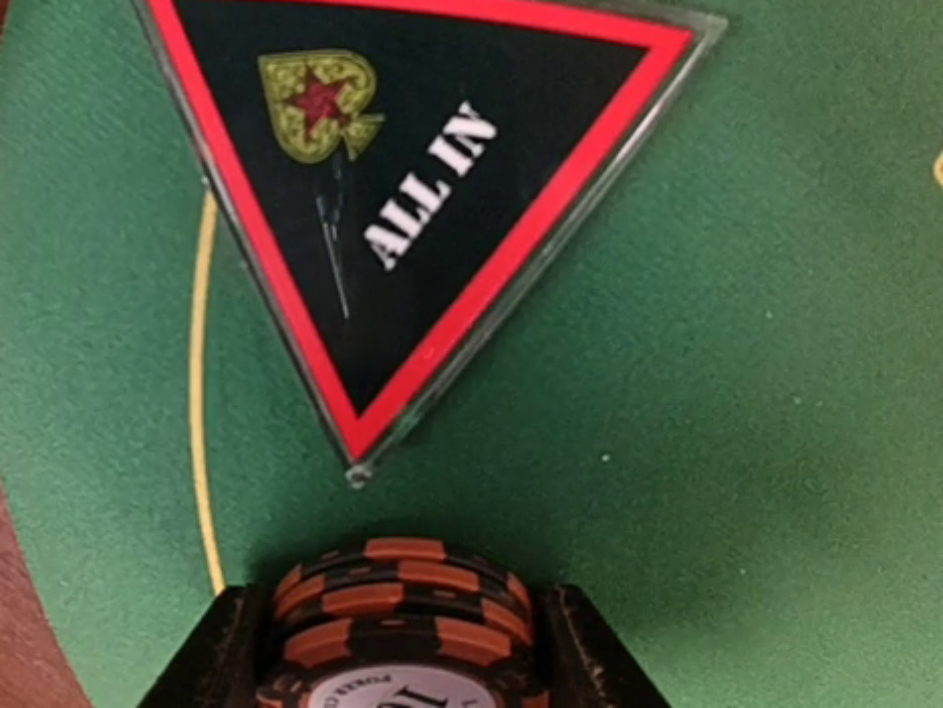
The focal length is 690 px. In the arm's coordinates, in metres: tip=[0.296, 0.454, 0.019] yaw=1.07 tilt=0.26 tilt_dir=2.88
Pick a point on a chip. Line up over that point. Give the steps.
Chip: at (389, 596)
Spot straight below the gripper: (399, 626)
Error right in the image ~ 0.000 m
Error up in the image ~ 0.015 m
Image right, in the arm's axes = (cos(yaw), sin(yaw)) = (cos(1.07), sin(1.07)) = (0.480, 0.877)
Image up, in the arm's axes = (-sin(yaw), cos(yaw)) = (-0.877, 0.480)
Move = error right * image right + error up * image up = 0.000 * (0.480, 0.877) + 0.015 * (-0.877, 0.480) = (-0.013, 0.007) m
Goal = tip + move = (0.296, 0.454) + (-0.013, 0.007) = (0.283, 0.461) m
Length of the move = sqrt((-0.013)**2 + 0.007**2) = 0.015 m
Already lined up (within 0.02 m)? 0.015 < 0.02, so yes
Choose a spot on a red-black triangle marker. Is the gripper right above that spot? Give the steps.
Red-black triangle marker: at (408, 138)
Spot straight below the gripper: (399, 626)
Error right in the image ~ 0.002 m
Error up in the image ~ 0.069 m
Image right, in the arm's axes = (cos(yaw), sin(yaw)) = (cos(1.07), sin(1.07)) = (0.480, 0.877)
Image up, in the arm's axes = (-sin(yaw), cos(yaw)) = (-0.877, 0.480)
Move = error right * image right + error up * image up = 0.002 * (0.480, 0.877) + 0.069 * (-0.877, 0.480) = (-0.060, 0.035) m
Goal = tip + move = (0.296, 0.454) + (-0.060, 0.035) = (0.236, 0.489) m
Length of the move = sqrt((-0.060)**2 + 0.035**2) = 0.069 m
Lined up (within 0.02 m)? 0.069 >= 0.02, so no
